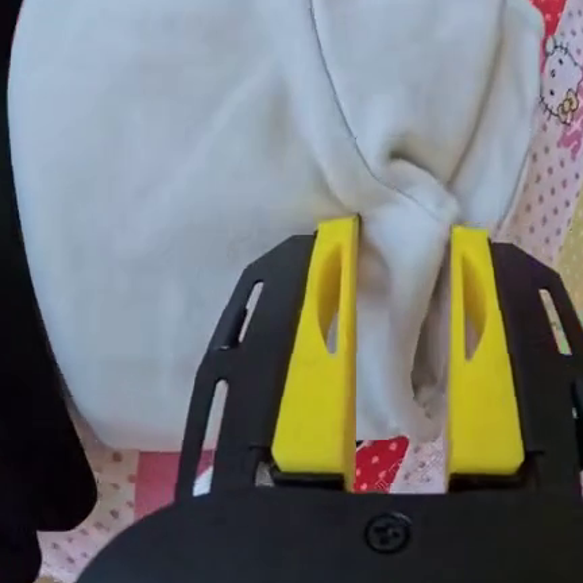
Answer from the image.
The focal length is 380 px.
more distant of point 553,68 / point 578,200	Point 578,200
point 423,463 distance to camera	31 cm
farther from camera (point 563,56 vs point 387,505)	Point 563,56
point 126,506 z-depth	29 cm
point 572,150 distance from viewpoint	29 cm
